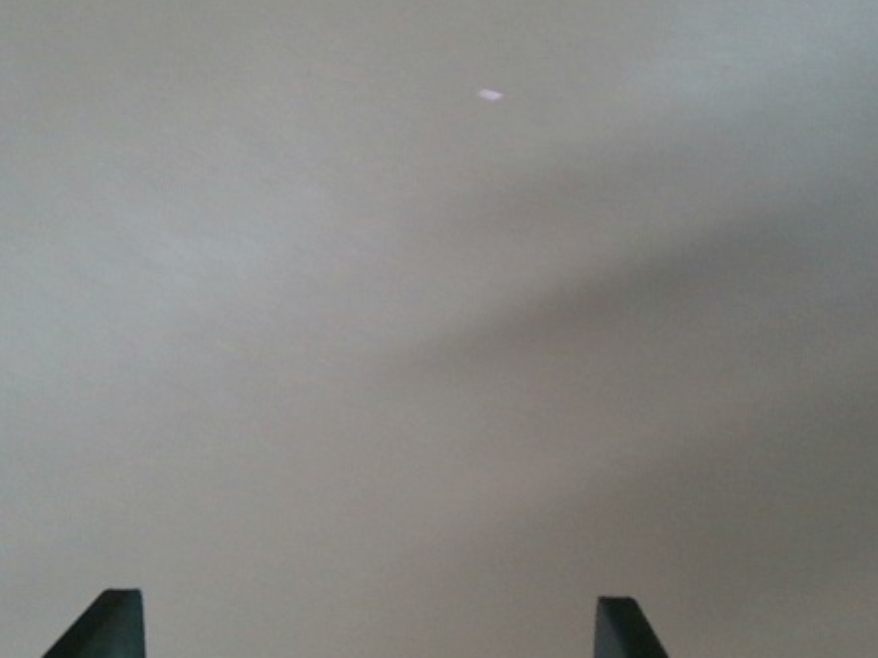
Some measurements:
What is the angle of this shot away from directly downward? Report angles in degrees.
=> 8
